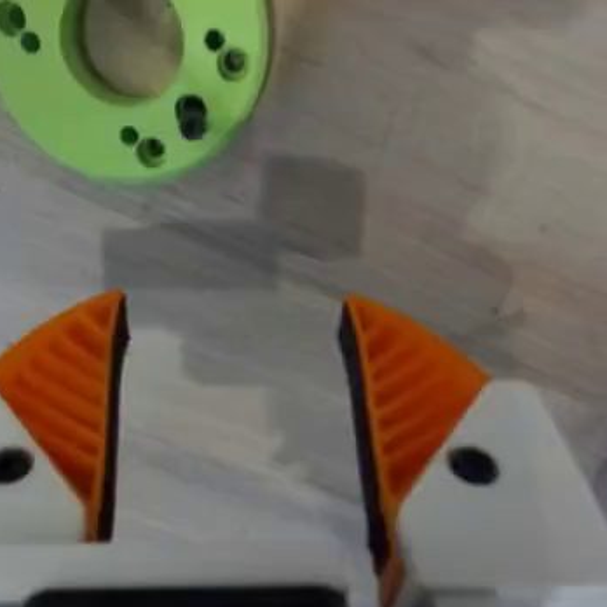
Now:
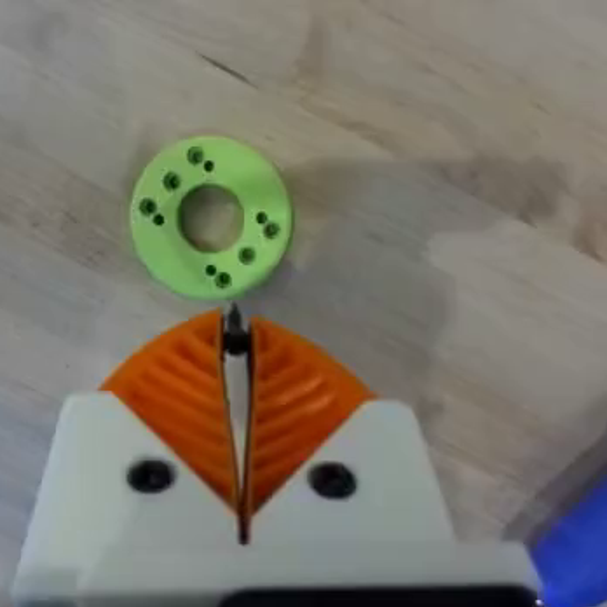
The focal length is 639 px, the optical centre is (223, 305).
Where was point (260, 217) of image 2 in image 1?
[212, 38]
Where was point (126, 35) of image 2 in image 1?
out of view
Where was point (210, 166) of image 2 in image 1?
out of view
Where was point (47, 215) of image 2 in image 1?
out of view
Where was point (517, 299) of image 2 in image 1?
out of view
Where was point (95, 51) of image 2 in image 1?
out of view
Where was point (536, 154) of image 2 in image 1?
out of view
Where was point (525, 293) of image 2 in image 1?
out of view
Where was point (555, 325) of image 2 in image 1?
out of view
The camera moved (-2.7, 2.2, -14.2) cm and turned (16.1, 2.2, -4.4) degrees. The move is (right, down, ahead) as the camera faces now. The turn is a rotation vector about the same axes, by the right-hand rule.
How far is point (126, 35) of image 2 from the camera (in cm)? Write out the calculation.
In image 1: out of view, so can't triangulate
Depth ~ 36.0 cm
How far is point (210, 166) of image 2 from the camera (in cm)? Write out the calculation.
In image 1: out of view, so can't triangulate
Depth ~ 35.5 cm
